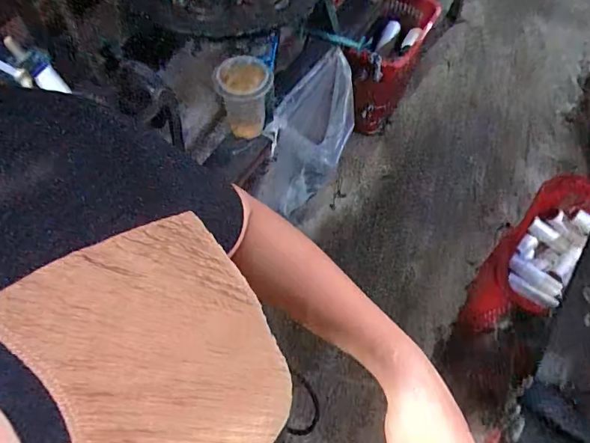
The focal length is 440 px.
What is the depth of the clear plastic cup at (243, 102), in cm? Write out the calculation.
Opposite edges: (243, 55), (243, 138)
Physical size ≈ 16.3 cm
Size in the image = 138 − 55 = 83 px
Distance from the camera = focal length × physical size / size in the image = 440 × 16.3 / 83 = 86.4 cm
